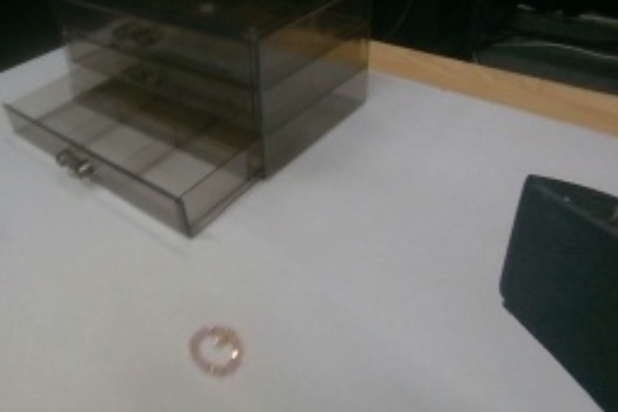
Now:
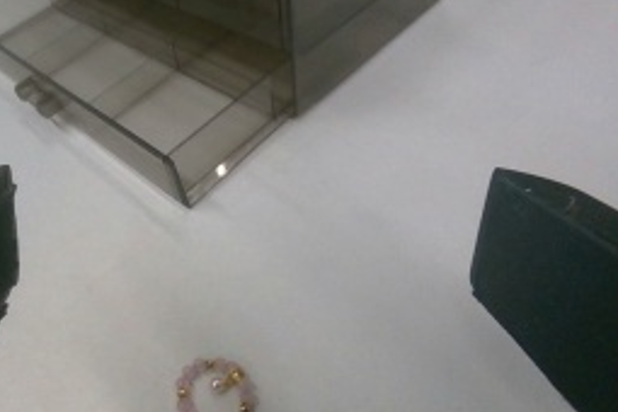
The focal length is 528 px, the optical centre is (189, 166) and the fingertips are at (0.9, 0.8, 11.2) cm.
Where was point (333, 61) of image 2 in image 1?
[289, 142]
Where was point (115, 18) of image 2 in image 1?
[129, 109]
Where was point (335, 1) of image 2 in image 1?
[290, 100]
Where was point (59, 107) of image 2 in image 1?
[90, 171]
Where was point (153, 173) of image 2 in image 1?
[164, 214]
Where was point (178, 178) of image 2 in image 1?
[185, 214]
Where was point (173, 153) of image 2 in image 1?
[182, 197]
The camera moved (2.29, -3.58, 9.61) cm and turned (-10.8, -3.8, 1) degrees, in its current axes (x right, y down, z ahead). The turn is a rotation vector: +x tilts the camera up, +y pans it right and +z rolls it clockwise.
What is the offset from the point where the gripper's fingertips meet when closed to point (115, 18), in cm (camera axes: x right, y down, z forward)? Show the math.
Same point in image 1: (129, 109)
Lens distortion: small
Corrected for the turn = (129, 109) rotated by (10.8, 3.8, -1) degrees = (161, 6)
Disparity in x = 161 − 115 = 46 px
Pixels from centre = 161 − 189 = -28 px
Depth = (focal length × move right − pixels from centre × move ahead) ÷ disparity = (528 × 2.29 − (-28) × 9.61) ÷ 46 = (1209.12 − (-269.08)) ÷ 46 = 1478.2 ÷ 46 = 32.1 cm
Right of the camera = (x − centre x) × depth ÷ focal length = (115 − 189) × 32.1 ÷ 528 = -4.5 cm
Down from the camera = (y − centre y) × depth ÷ focal length = (18 − 166) × 32.1 ÷ 528 = -9.0 cm
From the fingertips = (right, down, depth) − fingertips = (-4.5, -9.0, 32.1) − (0.9, 0.8, 11.2) = (-5.4, -9.8, 20.9) cm
Between the fingers? no
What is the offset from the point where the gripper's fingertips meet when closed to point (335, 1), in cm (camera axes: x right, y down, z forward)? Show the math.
Same point in image 1: (290, 100)
Lens distortion: small, but the shift is too small to rely on once the turn is undone
Depth ≈ 23.4 cm
Right of the camera = (x − centre x) × depth ÷ focal length = (335 − 189) × 23.4 ÷ 528 = 6.5 cm
Down from the camera = (y − centre y) × depth ÷ focal length = (1 − 166) × 23.4 ÷ 528 = -7.3 cm
From the fingertips = (right, down, depth) − fingertips = (6.5, -7.3, 23.4) − (0.9, 0.8, 11.2) = (5.6, -8.1, 12.2) cm
Between the fingers? no
